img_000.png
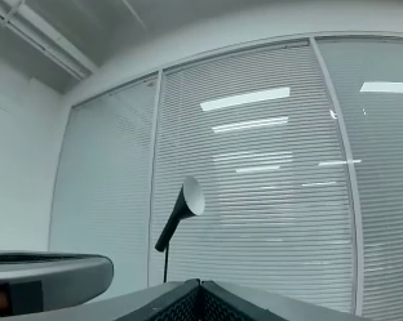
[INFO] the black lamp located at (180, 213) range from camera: 69.6 cm
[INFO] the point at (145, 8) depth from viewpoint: 185.0 cm
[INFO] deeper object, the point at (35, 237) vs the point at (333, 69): the point at (35, 237)
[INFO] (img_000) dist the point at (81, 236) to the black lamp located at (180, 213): 98.2 cm
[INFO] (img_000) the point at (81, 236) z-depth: 119.5 cm
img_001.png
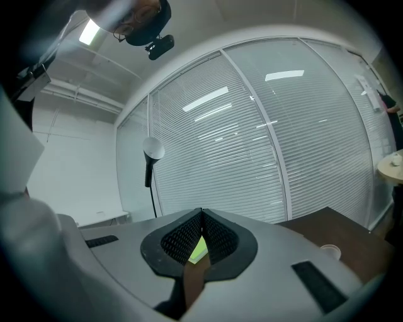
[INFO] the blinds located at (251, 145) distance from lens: 57.8 cm
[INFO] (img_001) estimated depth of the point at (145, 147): 47.8 cm
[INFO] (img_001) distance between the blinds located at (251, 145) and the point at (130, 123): 168.7 cm
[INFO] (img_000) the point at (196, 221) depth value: 97.4 cm
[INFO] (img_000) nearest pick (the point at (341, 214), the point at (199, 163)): the point at (341, 214)
